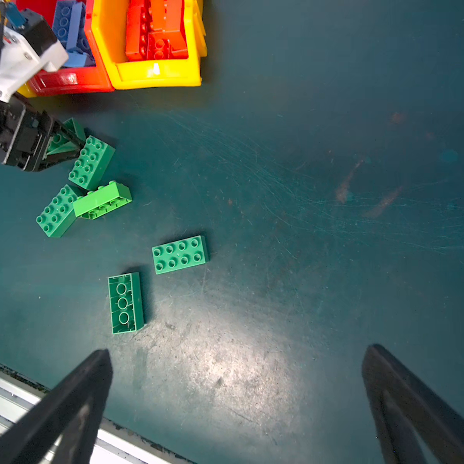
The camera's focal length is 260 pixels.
To swap the places of the studs-up brick at pixel 96,155 and the green lego at pixel 183,253, which way in the image must the green lego at pixel 183,253 move, right or left?
=> left
Of right or left, which half of the picture lacks the studs-up brick at pixel 96,155?
=> right
